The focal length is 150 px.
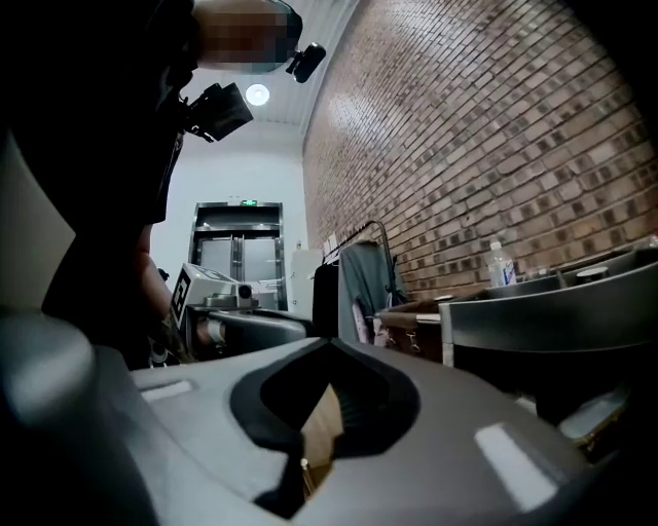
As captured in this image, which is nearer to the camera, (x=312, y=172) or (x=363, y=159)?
(x=363, y=159)

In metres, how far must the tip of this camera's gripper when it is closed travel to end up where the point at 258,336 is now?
0.061

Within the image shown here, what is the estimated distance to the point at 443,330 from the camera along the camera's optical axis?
0.822 feet

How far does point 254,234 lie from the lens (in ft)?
10.481

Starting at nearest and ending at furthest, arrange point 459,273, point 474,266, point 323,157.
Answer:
point 474,266 → point 459,273 → point 323,157

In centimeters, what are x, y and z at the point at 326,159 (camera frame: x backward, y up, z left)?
(-209.4, 155.9, 7.1)

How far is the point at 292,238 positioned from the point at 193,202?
2.493 m

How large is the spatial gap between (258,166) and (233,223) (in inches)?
62.60

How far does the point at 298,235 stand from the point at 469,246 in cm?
306.9

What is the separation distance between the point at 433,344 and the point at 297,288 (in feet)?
6.766

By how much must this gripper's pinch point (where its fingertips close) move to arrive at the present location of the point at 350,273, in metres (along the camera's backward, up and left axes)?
(-0.630, 0.002, -0.097)

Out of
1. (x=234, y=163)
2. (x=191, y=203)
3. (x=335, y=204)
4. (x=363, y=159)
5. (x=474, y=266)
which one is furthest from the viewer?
(x=234, y=163)

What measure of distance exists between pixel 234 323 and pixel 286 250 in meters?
3.155

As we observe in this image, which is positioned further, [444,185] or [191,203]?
[191,203]

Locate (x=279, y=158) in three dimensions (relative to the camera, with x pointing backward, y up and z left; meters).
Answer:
(-3.511, 2.729, 1.356)

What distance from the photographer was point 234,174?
310.7 centimetres

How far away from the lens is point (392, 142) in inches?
35.31

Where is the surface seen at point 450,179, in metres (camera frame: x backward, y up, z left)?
(-0.583, 0.401, -0.571)

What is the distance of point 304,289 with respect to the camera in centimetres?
221.8

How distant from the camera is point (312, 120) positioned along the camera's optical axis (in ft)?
9.360

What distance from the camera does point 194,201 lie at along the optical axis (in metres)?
2.729

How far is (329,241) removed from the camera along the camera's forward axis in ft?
6.931

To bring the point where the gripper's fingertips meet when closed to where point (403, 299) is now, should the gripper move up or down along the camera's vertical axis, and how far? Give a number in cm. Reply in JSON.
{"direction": "down", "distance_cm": 17.0}

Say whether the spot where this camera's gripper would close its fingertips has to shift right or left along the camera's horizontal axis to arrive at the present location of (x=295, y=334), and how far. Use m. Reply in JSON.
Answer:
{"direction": "left", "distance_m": 0.022}

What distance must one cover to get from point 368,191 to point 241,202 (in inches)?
118.74

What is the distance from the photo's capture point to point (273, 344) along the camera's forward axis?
12.2 cm

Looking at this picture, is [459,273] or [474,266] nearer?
[474,266]
